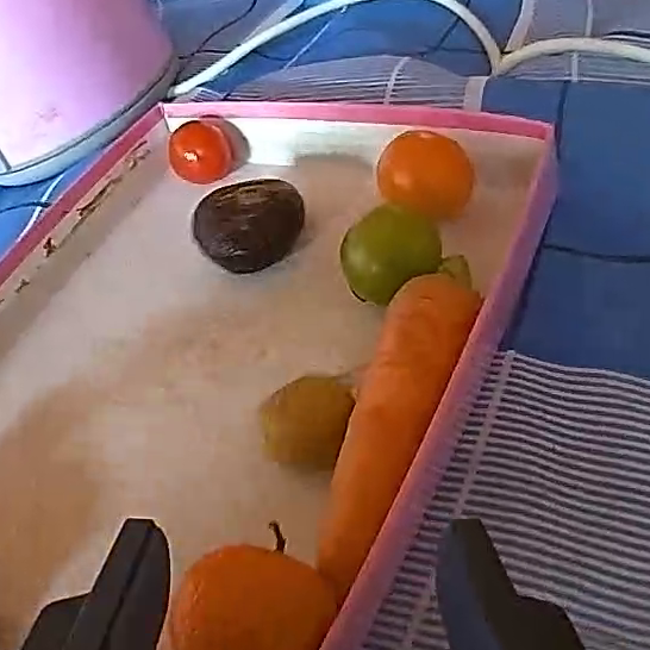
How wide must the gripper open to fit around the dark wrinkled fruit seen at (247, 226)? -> 4.2 cm.
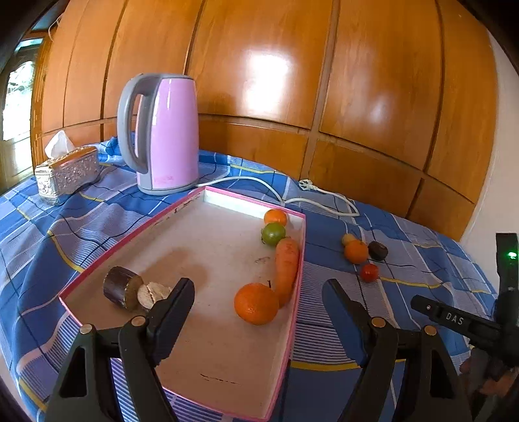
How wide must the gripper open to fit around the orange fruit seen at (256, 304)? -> 3.7 cm.
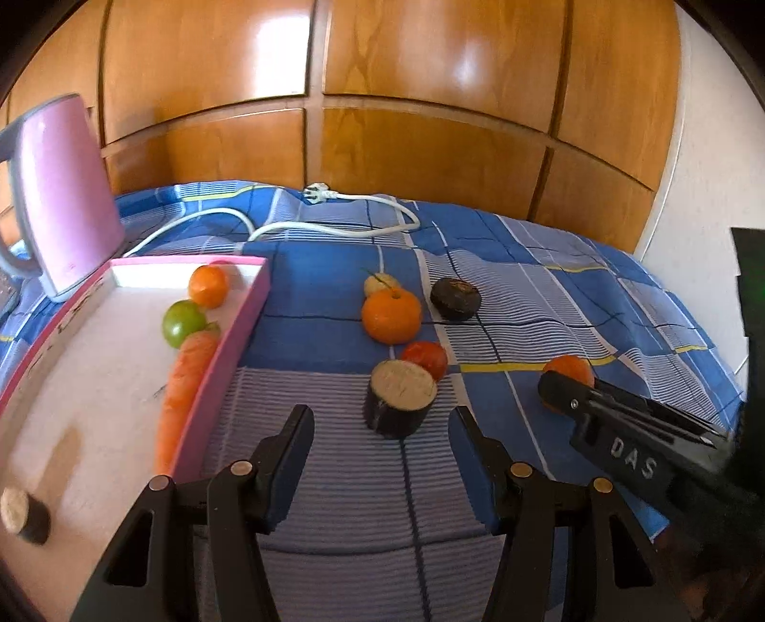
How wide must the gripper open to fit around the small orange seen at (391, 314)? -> 3.9 cm.
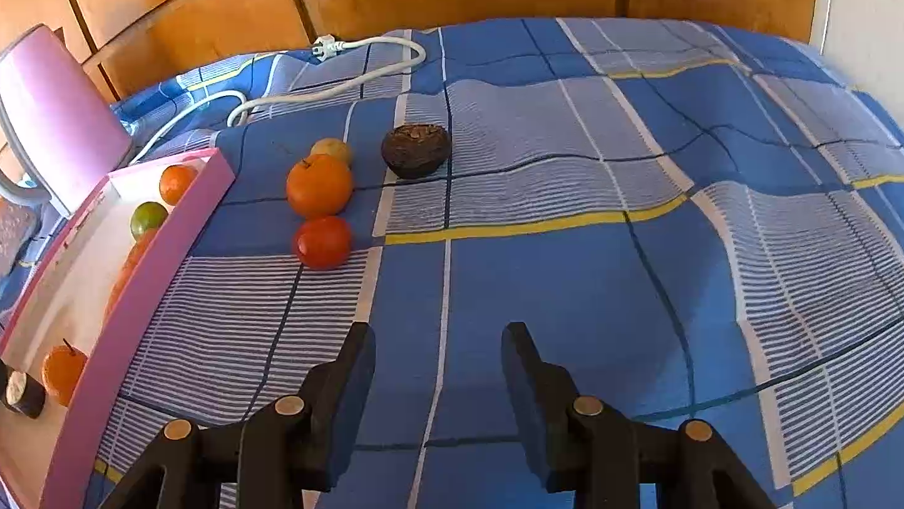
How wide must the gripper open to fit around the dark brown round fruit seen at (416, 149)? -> 4.3 cm.
